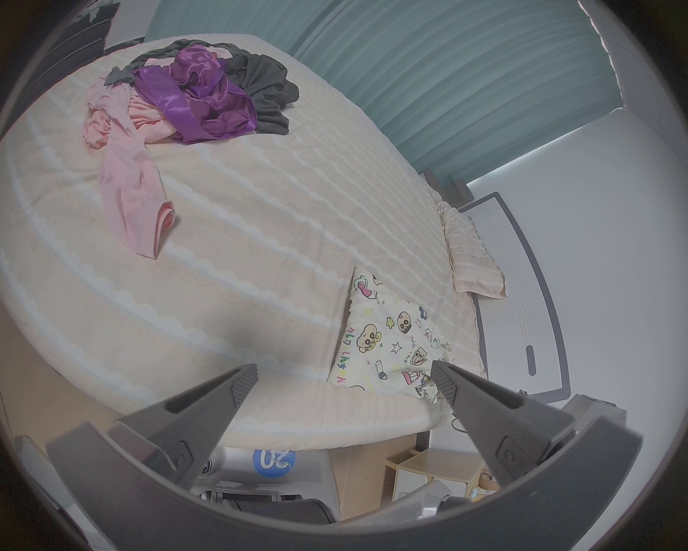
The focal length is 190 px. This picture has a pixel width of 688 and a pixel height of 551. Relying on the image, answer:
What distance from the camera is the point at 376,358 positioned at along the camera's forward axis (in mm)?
273

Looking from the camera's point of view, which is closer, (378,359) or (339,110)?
(378,359)

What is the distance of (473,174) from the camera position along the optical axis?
1384mm

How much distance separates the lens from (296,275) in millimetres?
267

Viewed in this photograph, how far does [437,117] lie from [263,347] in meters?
1.725

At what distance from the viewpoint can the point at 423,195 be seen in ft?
3.270

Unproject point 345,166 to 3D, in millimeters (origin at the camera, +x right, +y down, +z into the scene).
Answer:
(7, -309, 480)

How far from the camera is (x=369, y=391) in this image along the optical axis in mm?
263

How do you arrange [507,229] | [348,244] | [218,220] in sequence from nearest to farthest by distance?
[218,220] → [348,244] → [507,229]

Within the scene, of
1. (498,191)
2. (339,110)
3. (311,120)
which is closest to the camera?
(311,120)

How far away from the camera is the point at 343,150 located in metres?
0.509

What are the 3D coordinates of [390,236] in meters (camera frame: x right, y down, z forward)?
(0.130, -0.110, 0.502)

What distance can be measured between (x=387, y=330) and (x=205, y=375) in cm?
26.8

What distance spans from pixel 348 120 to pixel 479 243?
1.071 meters

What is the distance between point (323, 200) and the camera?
1.189ft

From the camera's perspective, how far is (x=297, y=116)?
41.6 centimetres

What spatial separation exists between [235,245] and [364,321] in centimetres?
21.1

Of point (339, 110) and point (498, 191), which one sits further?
point (498, 191)

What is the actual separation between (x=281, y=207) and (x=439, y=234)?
0.876 metres

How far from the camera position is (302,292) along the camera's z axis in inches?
10.41

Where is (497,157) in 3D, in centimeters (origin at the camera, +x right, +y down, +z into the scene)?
(136.0, -104.4, 115.9)

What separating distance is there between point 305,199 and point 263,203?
0.089 m

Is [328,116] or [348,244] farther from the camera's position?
[328,116]
